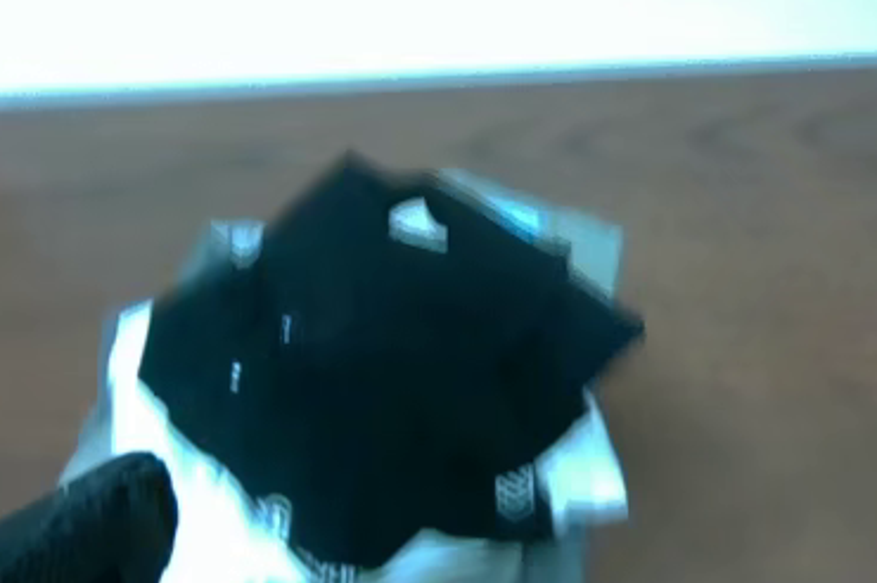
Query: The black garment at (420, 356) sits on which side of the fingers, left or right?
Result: left
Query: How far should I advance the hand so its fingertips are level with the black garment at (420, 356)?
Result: 221 millimeters
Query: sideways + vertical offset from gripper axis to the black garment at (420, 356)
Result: left by 55 millimeters, down by 143 millimeters
